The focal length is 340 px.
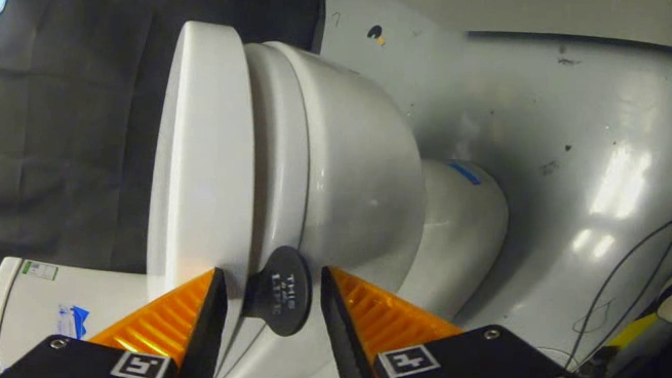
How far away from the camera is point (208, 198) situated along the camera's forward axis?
0.129 meters

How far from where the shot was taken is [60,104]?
27.48 inches

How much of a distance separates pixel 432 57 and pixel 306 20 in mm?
631

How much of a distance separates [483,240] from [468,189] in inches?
2.64

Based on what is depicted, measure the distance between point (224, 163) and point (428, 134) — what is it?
412 millimetres

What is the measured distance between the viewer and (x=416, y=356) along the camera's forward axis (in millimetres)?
79

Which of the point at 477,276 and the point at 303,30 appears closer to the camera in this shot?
the point at 477,276

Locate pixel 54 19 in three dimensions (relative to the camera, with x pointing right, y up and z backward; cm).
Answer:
(-78.7, 52.2, -57.9)

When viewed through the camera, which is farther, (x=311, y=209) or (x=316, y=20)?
(x=316, y=20)

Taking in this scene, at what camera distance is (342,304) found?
11.6 cm

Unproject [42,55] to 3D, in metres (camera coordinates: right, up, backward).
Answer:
(-0.829, 0.400, -0.611)

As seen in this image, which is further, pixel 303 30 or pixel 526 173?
pixel 303 30

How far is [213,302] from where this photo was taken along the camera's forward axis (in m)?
0.115

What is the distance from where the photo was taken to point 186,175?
0.126m

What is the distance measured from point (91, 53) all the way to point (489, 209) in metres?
1.012

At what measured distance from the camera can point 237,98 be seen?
13.8 cm

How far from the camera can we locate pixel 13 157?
0.687 m

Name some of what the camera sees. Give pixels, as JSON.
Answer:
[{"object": "toilet", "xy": [328, 159]}]
